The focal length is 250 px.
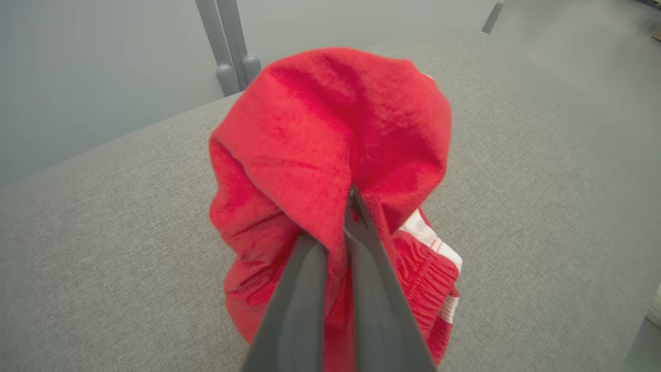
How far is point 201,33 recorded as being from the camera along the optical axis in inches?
19.52

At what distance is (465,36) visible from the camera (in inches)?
18.84

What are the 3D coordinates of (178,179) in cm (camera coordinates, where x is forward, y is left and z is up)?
(25.6, 15.5, -0.1)

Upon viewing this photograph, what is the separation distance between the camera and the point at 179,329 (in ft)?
0.60

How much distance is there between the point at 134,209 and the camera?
0.768 ft

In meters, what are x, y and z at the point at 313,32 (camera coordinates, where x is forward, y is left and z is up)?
(0.642, 0.042, 0.374)

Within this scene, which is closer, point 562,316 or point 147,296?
point 147,296

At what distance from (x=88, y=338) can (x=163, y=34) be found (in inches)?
19.59

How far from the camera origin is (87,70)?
423 mm

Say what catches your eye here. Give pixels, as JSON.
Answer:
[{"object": "red garment", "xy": [331, 129]}]

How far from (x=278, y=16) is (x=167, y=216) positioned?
1.724 feet

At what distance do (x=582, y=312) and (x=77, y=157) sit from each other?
55.9cm

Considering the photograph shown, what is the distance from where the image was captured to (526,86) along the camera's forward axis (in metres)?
0.39

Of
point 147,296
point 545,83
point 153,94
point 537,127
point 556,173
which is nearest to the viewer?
point 147,296

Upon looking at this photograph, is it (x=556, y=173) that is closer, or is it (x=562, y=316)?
(x=562, y=316)

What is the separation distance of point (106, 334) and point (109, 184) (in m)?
0.14

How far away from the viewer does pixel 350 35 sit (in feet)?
2.33

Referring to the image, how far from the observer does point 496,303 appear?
213 millimetres
